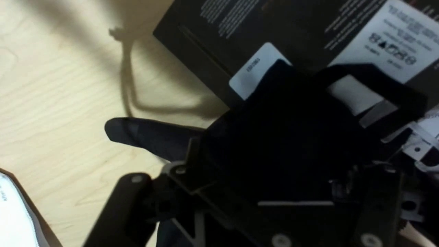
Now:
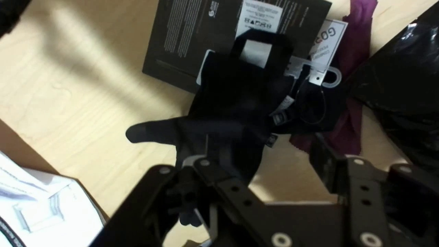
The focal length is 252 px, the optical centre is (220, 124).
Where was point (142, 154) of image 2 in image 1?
[109, 164]
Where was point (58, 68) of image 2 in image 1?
[1, 15]
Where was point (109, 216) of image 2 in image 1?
[51, 226]
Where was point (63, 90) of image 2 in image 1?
[6, 50]
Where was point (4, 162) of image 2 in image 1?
out of view
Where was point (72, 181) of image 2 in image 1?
[3, 177]
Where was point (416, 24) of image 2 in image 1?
out of view
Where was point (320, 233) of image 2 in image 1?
on the gripper
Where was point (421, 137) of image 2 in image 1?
out of view
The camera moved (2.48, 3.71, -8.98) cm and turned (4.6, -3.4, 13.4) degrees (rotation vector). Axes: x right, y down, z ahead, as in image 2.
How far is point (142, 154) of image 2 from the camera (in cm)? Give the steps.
Match in image 1: (109, 164)
Lens distortion: small
Without the rotation = (109, 164) rotated by (-4.6, 3.4, -13.4) degrees = (139, 207)
Parallax in y = 207 - 154 = 53 px
Pixels from centre = 207 - 124 = 83 px
Depth = (focal length * move down - pixels from centre * move ahead) / parallax = (252 * 3.71 - 83 * (-8.98)) / 53 = (934.92 - (-745.34)) / 53 = 1680.26 / 53 = 31.7 cm
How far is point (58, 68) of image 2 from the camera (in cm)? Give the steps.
Match in image 1: (1, 15)
Lens distortion: small
Without the rotation = (1, 15) rotated by (-4.6, 3.4, -13.4) degrees = (15, 90)
Parallax in x = 15 - 58 = -43 px
Pixels from centre = 15 - 220 = -205 px
Depth = (focal length * move right - pixels from centre * move ahead) / parallax = (252 * 2.48 - (-205) * (-8.98)) / (-43) = (624.96 - 1840.9) / (-43) = -1215.94 / (-43) = 28.3 cm
